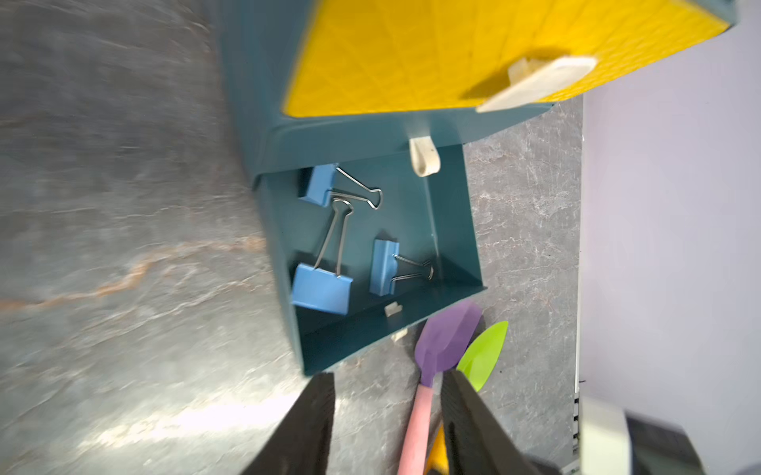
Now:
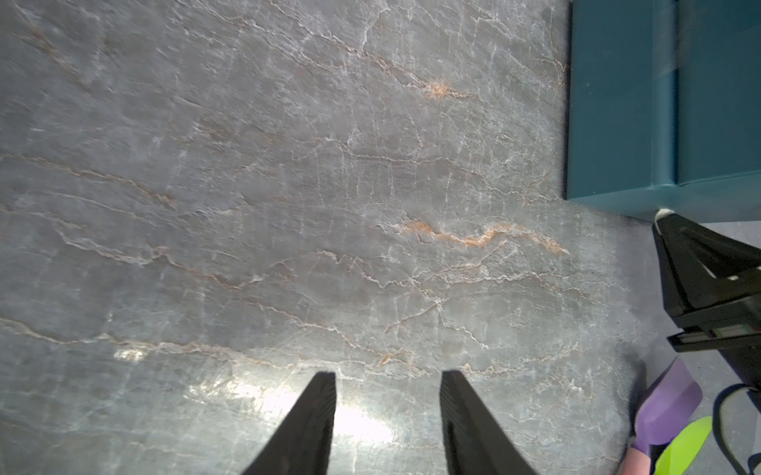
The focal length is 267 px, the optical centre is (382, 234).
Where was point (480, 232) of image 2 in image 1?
[125, 274]
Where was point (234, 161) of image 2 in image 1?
out of view
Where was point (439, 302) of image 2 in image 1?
[80, 374]
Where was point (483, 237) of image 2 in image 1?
[132, 278]
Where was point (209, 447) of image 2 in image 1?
out of view
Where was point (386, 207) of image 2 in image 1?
out of view
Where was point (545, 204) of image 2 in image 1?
[229, 204]
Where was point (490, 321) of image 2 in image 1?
[178, 358]
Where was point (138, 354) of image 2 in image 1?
out of view
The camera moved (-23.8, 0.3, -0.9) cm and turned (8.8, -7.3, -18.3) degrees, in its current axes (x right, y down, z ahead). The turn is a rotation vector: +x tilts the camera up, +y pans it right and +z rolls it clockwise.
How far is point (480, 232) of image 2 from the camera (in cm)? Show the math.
In image 1: (125, 274)
Lens distortion: small
Corrected for the turn = (125, 274) rotated by (-8.8, 7.3, 18.3) degrees = (175, 239)
Shift in x = 175 - 480 = -305 px
Pixels from centre = 175 - 382 = -207 px
Depth = (focal length * move right - pixels from centre * move ahead) / shift = (267 * (-23.8) - (-207) * (-0.9)) / (-305) = (-6354.6 - 186.3) / (-305) = -6540.9 / (-305) = 21.4 cm
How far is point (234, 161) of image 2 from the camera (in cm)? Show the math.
In image 1: out of view, so can't triangulate
Estimated depth ~ 15.0 cm
